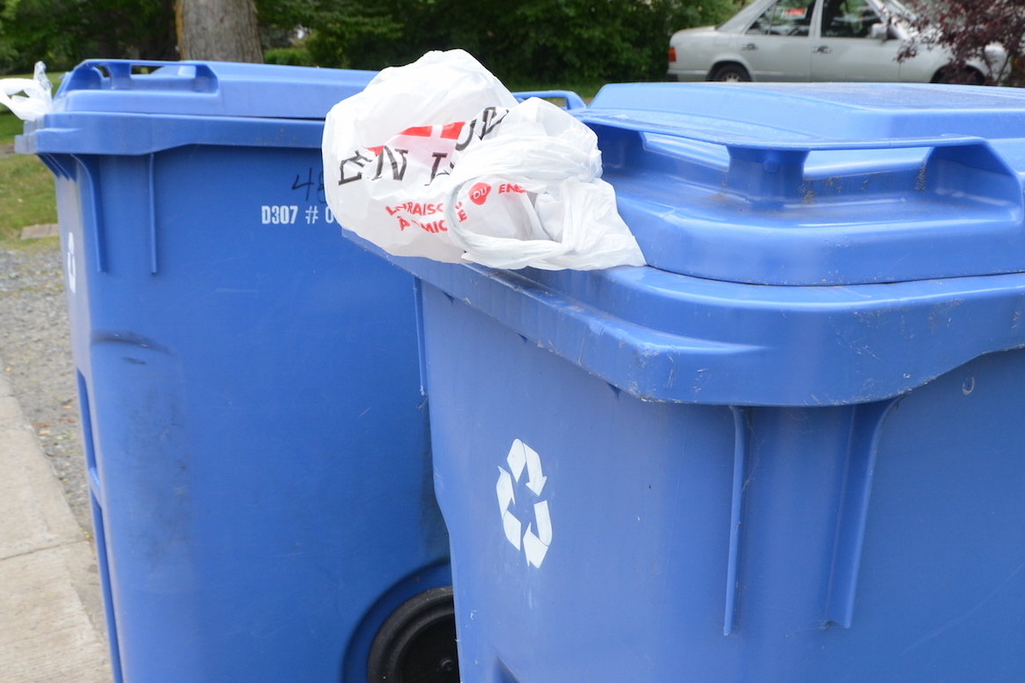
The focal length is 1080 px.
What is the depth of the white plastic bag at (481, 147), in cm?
131.2
